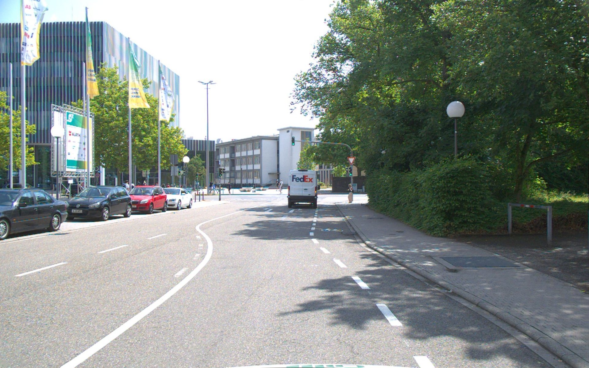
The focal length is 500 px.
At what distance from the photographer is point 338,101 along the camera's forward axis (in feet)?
107

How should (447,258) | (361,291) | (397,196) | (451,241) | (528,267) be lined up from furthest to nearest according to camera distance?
(397,196), (451,241), (447,258), (528,267), (361,291)

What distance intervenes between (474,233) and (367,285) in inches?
295

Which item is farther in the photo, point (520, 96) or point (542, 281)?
point (520, 96)

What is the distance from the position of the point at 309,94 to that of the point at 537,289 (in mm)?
33404

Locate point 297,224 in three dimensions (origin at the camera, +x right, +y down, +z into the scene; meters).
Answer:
(-0.09, 1.64, 19.83)

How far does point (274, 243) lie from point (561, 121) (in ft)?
39.6

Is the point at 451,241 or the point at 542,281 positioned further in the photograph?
the point at 451,241

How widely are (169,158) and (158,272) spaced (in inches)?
1604

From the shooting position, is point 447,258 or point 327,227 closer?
point 447,258

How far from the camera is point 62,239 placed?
1471 centimetres

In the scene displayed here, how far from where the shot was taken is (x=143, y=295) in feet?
22.6

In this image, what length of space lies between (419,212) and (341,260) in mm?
7654

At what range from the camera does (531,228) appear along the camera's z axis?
13999mm

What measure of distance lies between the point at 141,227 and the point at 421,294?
13830 millimetres

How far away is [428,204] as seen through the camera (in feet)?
49.9

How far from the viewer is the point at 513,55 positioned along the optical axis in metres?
11.7

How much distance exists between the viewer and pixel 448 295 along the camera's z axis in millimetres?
6958

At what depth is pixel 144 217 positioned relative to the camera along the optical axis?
24.9 metres

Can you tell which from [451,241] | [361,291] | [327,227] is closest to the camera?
[361,291]

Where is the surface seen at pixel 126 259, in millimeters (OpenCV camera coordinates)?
(-3525, 1529, 10130)

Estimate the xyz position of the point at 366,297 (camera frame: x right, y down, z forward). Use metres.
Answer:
(0.92, 1.53, 6.82)

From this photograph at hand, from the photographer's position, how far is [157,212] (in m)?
29.2
